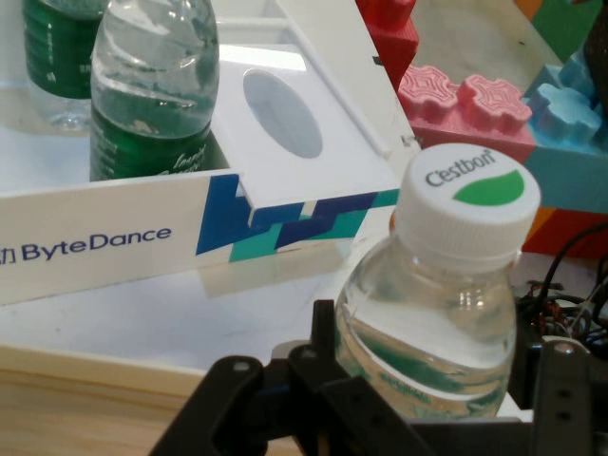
depth reading for the box wall at pixel (105, 243)	30.2 cm.
the spot at pixel (211, 41)/the spot at pixel (21, 153) farther from lens	The spot at pixel (21, 153).
the box wall at pixel (105, 243) → the spot at pixel (572, 84) length	114.6 cm.
the spot at pixel (460, 340) observed depth	15.1 cm.
